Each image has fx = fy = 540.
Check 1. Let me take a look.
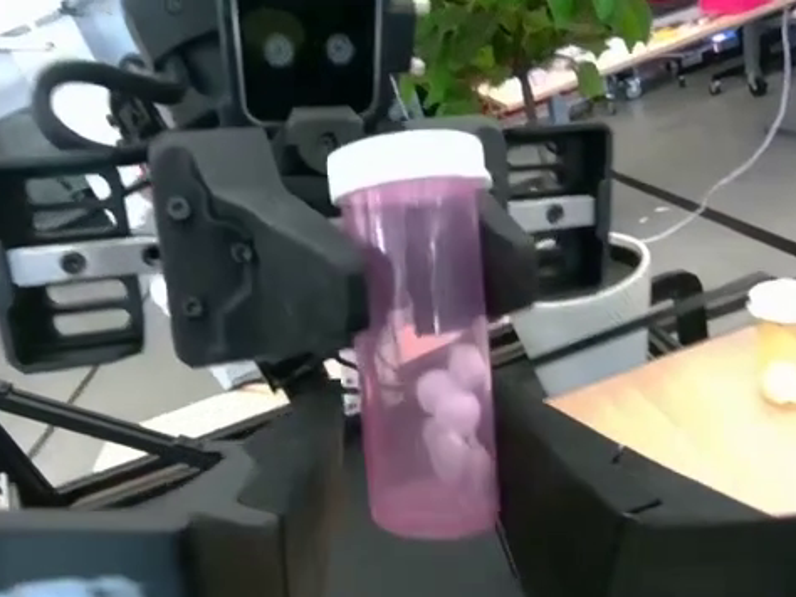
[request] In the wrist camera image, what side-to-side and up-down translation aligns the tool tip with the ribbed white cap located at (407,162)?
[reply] 0.2 centimetres left; 4.7 centimetres up
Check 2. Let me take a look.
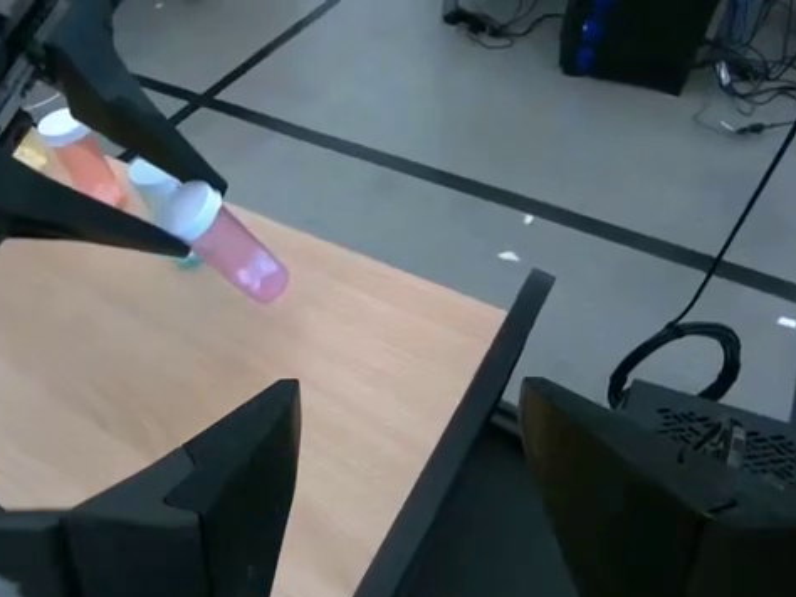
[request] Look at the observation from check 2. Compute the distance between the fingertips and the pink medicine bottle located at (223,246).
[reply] 14.3 centimetres
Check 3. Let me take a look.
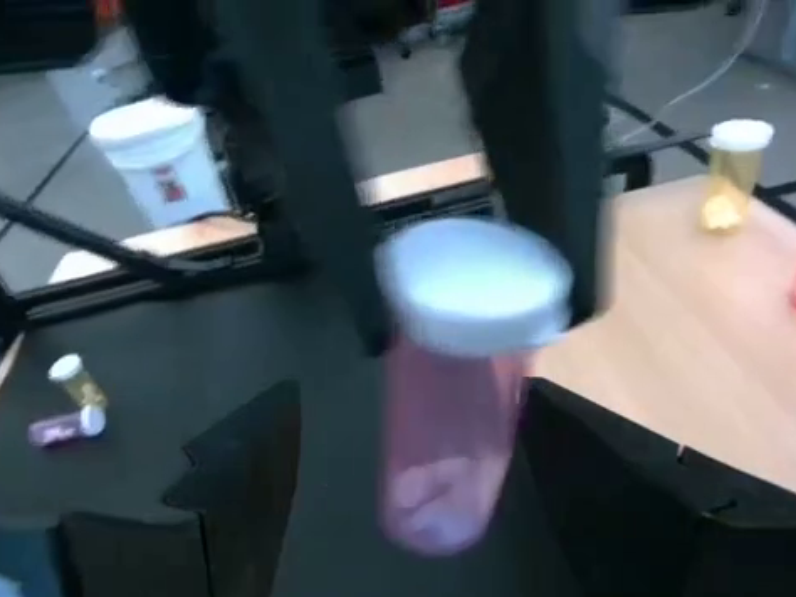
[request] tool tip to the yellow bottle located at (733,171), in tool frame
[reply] 20.1 centimetres right; 1.9 centimetres up; 21.6 centimetres forward
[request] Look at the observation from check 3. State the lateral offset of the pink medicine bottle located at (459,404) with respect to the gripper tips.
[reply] 0.5 centimetres right
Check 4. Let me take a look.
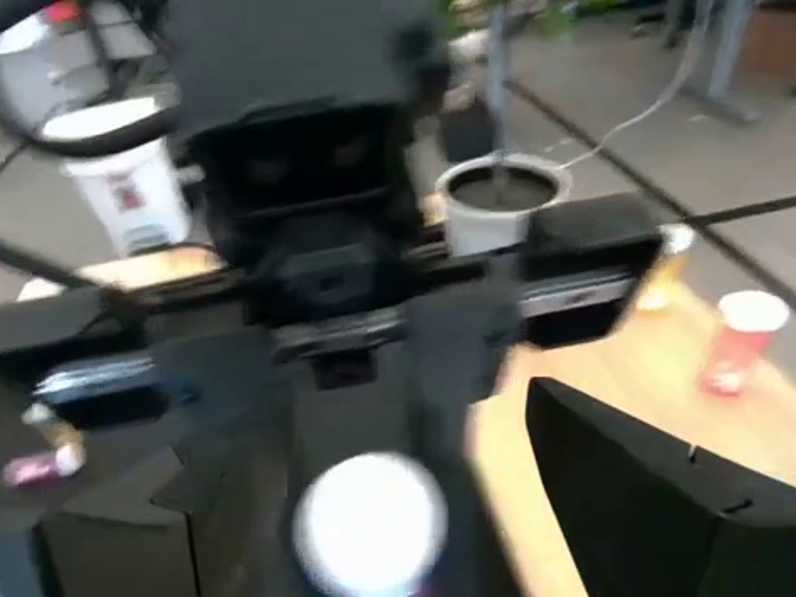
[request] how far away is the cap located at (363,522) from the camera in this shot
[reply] 10.7 centimetres
